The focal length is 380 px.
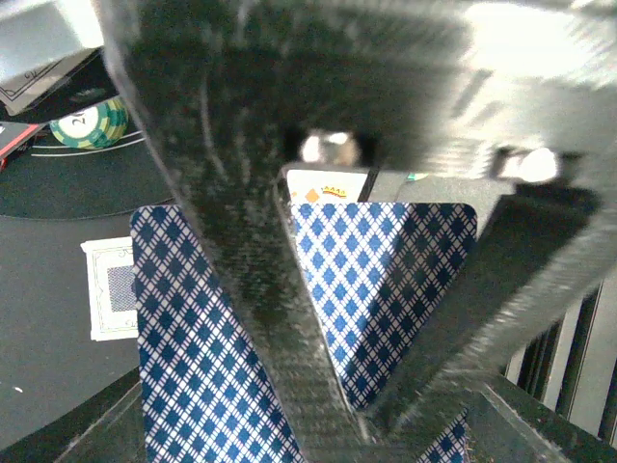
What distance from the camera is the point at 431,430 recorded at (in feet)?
0.22

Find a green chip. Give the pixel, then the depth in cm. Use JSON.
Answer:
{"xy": [90, 124], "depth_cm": 24.1}

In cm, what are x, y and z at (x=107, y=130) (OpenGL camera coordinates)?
(-13.1, 6.7, -24.3)

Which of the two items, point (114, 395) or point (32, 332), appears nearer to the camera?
point (114, 395)

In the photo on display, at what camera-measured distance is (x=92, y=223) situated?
0.26 meters

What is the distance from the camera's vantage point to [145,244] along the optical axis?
6.3 centimetres

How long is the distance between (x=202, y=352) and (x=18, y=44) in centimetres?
7.0

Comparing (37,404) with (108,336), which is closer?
(108,336)

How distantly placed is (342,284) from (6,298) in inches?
11.55

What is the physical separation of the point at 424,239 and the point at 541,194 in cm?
2.3

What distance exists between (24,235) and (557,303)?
1.032 feet

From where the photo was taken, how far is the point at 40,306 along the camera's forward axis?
0.26m

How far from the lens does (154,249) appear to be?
0.06 metres

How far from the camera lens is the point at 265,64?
0.03 metres

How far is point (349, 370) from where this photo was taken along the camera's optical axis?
0.237 ft

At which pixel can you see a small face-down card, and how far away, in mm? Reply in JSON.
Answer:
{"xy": [117, 290], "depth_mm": 239}

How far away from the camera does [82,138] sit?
9.49 inches

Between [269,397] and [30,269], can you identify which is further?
[30,269]

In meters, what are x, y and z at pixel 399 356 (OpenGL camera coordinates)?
(0.018, -0.024, -0.073)
